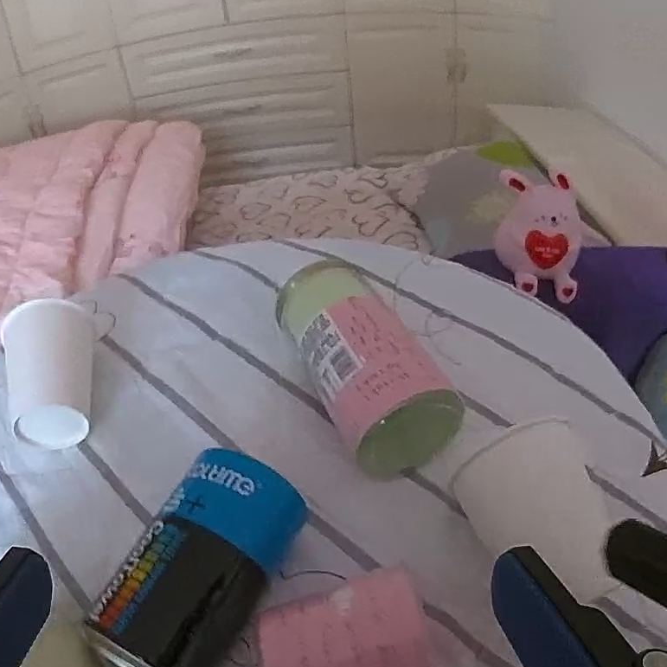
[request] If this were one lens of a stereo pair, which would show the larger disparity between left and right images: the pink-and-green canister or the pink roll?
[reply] The pink roll.
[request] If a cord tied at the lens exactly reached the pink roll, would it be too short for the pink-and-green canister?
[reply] Yes.
